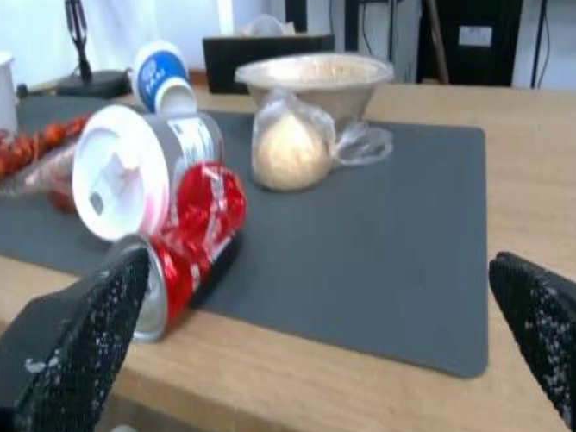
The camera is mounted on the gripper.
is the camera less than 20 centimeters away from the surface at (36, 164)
nope
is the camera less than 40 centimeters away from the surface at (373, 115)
nope
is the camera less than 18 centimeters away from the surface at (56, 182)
nope
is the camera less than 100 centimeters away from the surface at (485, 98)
yep
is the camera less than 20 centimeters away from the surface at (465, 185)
nope
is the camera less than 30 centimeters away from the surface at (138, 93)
nope
